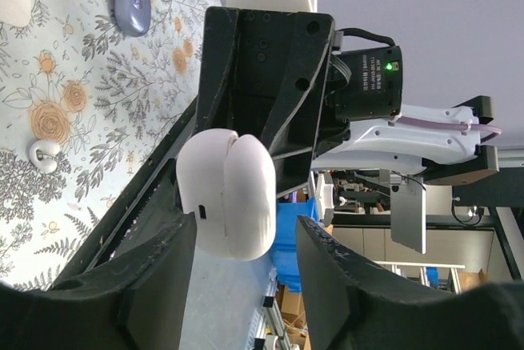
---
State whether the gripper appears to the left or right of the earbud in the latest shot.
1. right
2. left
1. right
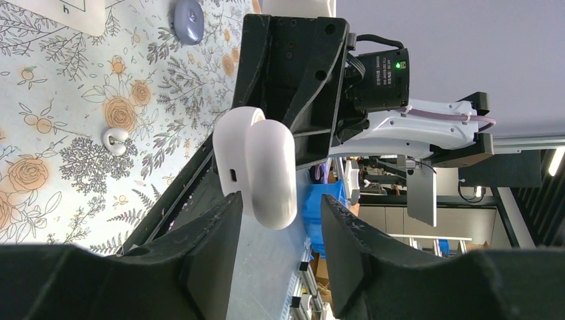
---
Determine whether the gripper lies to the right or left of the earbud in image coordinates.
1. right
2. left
1. right
